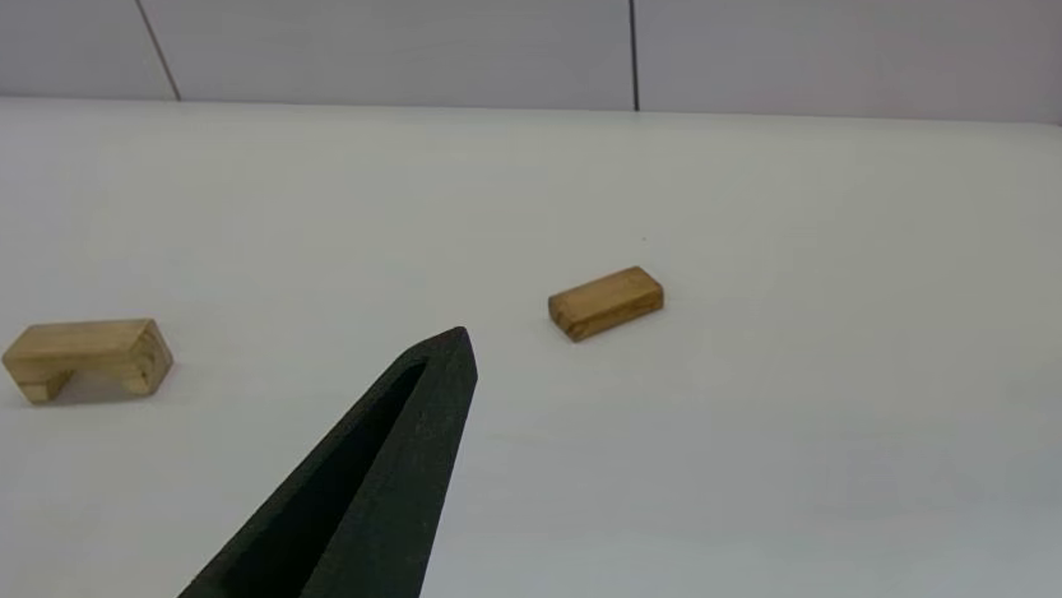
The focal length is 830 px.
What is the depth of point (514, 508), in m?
0.401
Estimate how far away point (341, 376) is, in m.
0.466
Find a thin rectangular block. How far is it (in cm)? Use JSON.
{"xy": [601, 305], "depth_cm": 48.7}
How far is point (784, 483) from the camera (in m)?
0.412
